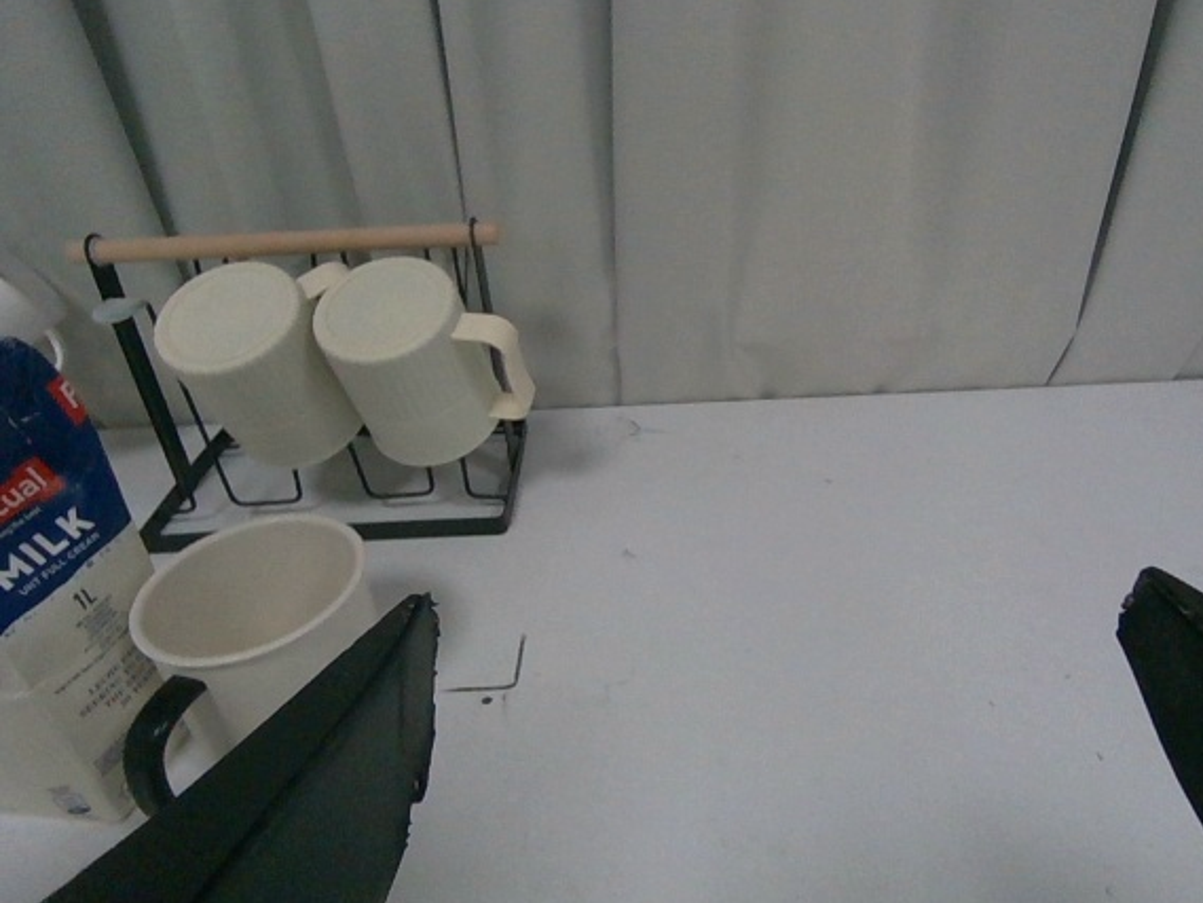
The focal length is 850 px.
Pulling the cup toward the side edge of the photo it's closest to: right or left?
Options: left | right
left
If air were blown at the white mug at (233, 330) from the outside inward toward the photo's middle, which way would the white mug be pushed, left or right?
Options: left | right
right
